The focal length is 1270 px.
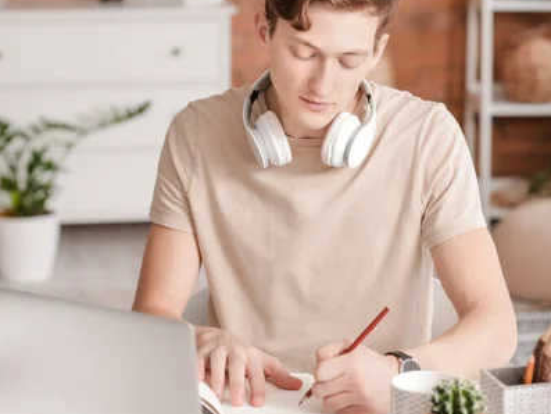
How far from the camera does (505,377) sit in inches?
52.2

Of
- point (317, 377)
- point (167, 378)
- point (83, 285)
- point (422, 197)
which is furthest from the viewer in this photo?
point (83, 285)

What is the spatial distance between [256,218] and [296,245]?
0.07 metres

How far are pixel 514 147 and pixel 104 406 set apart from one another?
13.1 ft

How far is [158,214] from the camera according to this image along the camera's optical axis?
6.02 feet

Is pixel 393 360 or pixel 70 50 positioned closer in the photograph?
pixel 393 360

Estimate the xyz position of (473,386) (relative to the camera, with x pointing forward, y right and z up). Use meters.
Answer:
(1.26, 0.20, -0.18)

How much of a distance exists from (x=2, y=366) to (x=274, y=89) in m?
0.70

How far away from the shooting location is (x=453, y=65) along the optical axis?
4.98 m

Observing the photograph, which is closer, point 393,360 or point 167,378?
point 167,378

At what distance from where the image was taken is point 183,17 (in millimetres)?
4382

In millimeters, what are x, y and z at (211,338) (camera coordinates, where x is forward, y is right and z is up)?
(1587, -79, -163)

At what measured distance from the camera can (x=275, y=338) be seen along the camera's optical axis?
6.04 ft

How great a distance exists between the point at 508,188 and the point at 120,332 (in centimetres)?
378

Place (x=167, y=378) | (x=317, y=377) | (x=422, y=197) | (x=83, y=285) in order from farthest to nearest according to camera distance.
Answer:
(x=83, y=285), (x=422, y=197), (x=317, y=377), (x=167, y=378)

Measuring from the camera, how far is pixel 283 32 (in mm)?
1682

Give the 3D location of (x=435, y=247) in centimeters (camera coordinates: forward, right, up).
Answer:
(176, 22, -6)

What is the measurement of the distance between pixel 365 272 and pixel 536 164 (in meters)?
3.39

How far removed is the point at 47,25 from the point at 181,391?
331 centimetres

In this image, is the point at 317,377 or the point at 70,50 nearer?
the point at 317,377

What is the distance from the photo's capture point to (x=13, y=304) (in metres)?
1.27

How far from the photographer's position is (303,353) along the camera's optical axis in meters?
1.83

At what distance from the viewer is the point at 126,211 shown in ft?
14.9
